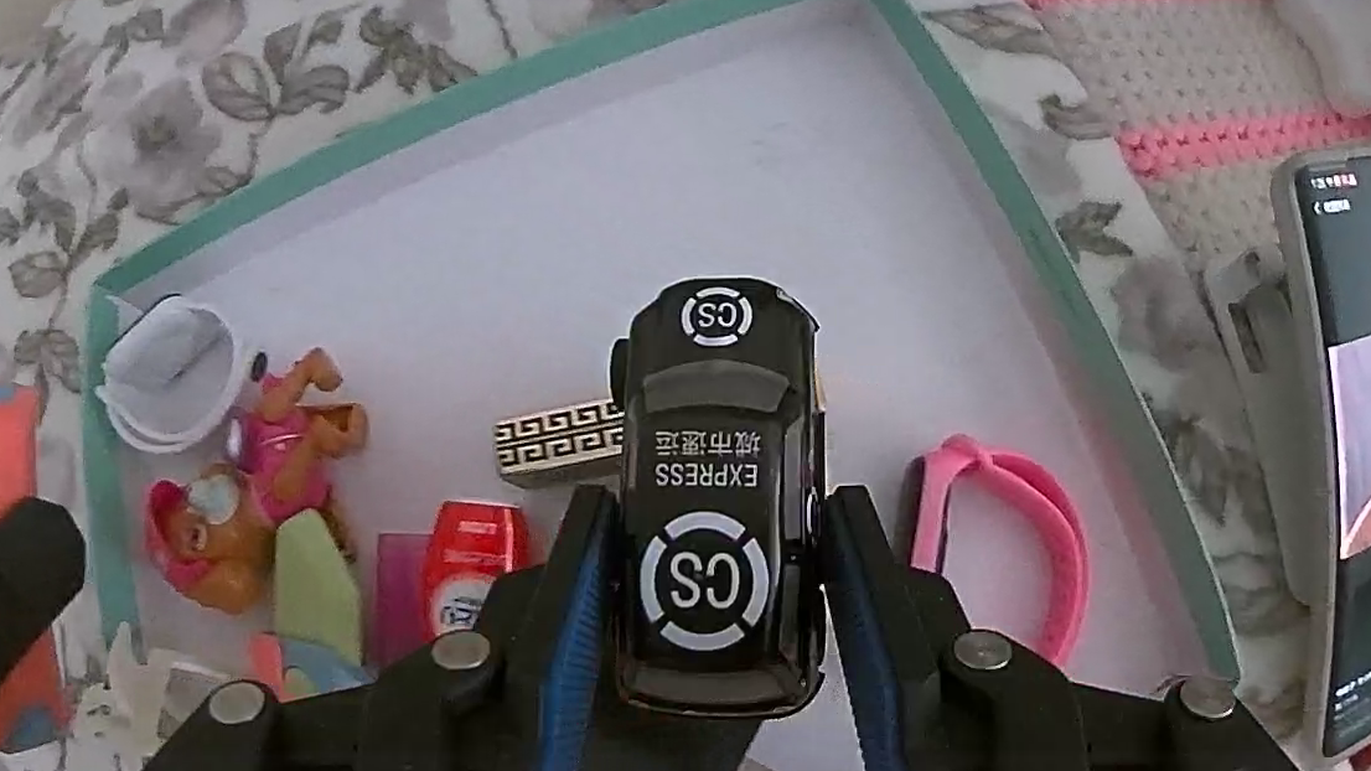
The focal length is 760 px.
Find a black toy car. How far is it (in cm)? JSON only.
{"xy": [722, 616], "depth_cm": 9.5}
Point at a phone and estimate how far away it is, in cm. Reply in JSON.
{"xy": [1362, 220], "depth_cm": 13.8}
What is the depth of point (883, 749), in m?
0.071
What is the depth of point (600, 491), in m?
0.111
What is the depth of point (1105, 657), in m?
0.159
